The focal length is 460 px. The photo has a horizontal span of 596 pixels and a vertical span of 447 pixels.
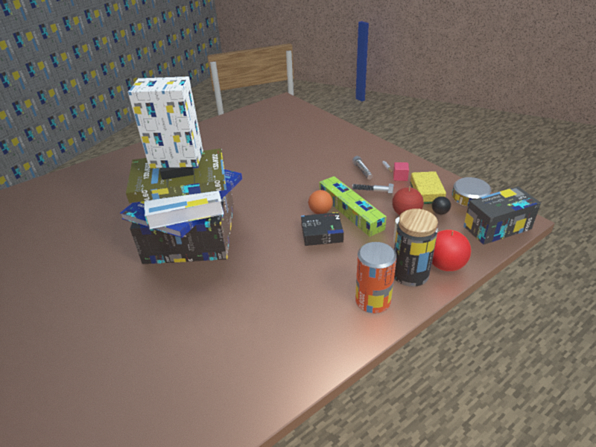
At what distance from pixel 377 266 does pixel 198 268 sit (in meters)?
0.388

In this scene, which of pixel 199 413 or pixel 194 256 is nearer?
pixel 199 413

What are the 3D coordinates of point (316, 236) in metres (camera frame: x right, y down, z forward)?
(0.039, 0.028, 0.981)

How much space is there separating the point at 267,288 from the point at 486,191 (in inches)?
22.00

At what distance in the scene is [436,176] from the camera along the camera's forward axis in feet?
3.706

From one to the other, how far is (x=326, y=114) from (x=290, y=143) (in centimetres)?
22.0

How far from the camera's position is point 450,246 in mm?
870

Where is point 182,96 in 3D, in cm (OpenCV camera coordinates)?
(-20.5, -22.5, 81.4)

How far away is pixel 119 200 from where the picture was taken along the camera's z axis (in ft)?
3.819

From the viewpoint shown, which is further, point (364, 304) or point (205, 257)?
point (205, 257)

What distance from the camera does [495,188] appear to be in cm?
270.1

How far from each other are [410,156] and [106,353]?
895 mm

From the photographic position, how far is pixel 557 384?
5.599 ft

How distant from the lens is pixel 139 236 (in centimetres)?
92.4

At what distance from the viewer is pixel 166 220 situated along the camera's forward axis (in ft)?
2.890

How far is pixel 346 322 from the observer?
2.712 feet

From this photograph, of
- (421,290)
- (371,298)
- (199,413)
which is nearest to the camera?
(199,413)
